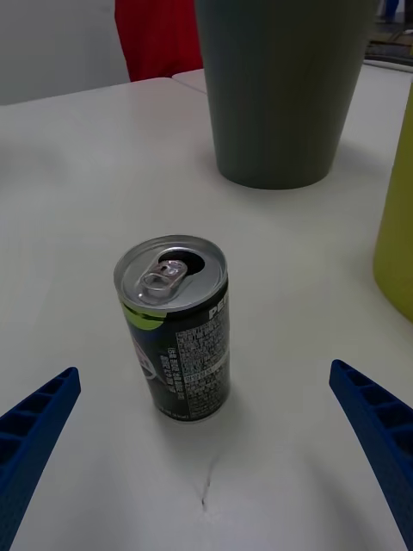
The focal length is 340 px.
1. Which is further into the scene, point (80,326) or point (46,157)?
point (46,157)
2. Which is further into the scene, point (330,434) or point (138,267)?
point (330,434)
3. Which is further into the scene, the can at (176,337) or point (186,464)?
point (186,464)
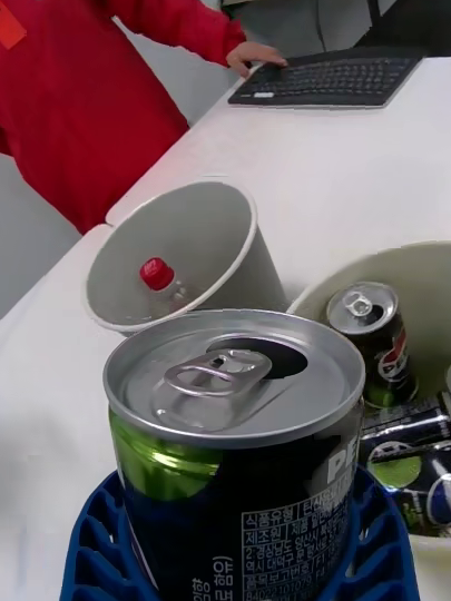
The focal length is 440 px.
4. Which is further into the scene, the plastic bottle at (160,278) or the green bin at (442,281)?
plastic bottle
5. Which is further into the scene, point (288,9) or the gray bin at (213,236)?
point (288,9)
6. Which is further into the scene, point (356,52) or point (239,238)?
point (356,52)
